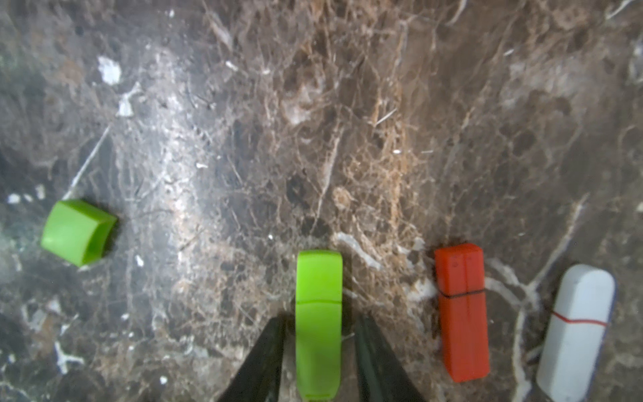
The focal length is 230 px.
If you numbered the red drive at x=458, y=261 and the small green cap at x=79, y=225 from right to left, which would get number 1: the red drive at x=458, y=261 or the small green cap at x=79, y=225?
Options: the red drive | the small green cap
the red drive
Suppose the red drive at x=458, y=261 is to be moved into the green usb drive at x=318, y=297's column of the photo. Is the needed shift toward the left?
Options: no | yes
yes
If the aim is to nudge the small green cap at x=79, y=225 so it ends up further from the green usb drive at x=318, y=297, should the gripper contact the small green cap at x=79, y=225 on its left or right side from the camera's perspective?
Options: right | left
right
